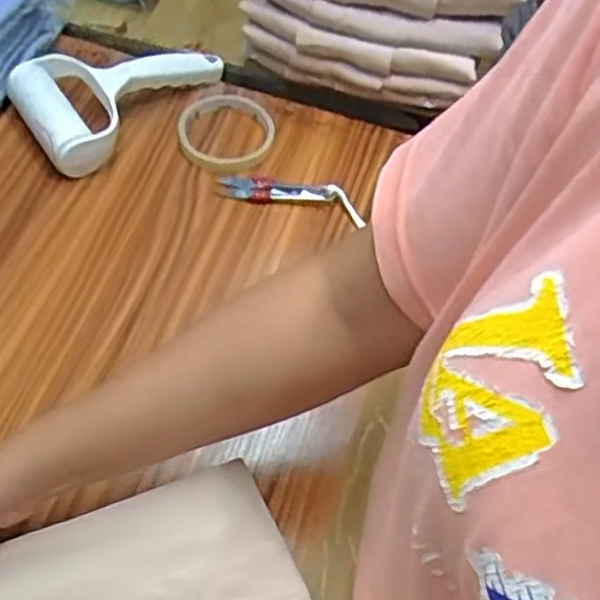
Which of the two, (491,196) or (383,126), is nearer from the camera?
(491,196)

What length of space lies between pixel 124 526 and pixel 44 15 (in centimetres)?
51.0

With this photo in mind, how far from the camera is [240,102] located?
28.44 inches

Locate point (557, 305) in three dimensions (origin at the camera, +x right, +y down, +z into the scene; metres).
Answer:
(0.074, 0.002, 0.219)

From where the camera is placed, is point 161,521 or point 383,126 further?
point 383,126

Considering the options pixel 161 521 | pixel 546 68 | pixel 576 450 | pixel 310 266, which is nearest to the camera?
pixel 576 450

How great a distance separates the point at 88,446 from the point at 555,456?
26.9cm

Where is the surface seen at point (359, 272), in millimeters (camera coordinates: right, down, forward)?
(29, -12, 372)

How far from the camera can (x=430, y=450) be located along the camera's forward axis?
24.7 cm

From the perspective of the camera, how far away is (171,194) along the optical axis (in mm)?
655

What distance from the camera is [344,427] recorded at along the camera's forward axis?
0.540 metres

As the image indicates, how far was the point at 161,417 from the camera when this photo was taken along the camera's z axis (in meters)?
0.400

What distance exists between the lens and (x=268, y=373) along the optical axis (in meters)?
0.392

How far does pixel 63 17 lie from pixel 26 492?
524mm

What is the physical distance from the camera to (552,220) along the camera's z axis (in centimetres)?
23.9

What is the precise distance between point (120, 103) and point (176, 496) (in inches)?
16.12

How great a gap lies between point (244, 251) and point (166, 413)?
0.821ft

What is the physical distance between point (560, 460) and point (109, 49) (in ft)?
2.198

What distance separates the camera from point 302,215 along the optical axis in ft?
2.139

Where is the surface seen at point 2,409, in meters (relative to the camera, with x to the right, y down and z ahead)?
(-0.217, 0.081, 0.523)

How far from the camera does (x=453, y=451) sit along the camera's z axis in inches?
9.27

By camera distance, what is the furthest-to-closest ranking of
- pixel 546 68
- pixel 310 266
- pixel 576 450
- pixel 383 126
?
pixel 383 126, pixel 310 266, pixel 546 68, pixel 576 450

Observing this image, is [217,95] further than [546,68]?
Yes
